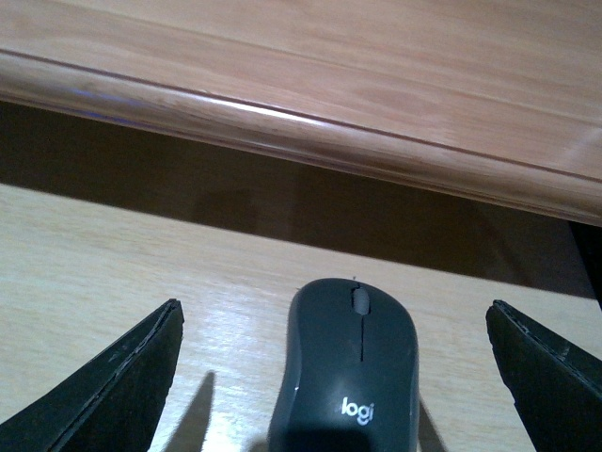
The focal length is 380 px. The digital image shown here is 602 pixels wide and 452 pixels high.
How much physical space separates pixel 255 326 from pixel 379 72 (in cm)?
12.6

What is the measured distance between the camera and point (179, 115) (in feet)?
0.453

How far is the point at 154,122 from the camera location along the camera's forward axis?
0.142 meters

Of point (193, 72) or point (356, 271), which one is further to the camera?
point (356, 271)

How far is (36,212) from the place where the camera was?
0.189 meters

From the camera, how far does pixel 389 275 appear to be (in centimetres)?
19.9

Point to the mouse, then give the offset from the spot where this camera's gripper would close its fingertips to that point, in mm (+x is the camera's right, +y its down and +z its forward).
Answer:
(342, 376), offset (6, 27, 26)

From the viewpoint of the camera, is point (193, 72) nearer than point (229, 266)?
Yes

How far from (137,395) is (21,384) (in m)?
0.100

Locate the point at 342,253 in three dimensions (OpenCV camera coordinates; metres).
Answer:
(0.022, 0.013, 0.203)

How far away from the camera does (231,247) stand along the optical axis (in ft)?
0.642

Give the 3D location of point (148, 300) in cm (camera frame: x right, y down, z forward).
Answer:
(-7.1, 3.2, 17.2)

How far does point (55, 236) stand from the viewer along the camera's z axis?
18.3 centimetres

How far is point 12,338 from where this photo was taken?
0.152 meters

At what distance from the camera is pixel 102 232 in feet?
0.620

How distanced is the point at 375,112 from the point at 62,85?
117 millimetres

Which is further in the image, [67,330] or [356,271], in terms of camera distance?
[356,271]

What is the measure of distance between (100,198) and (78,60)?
8.0 cm
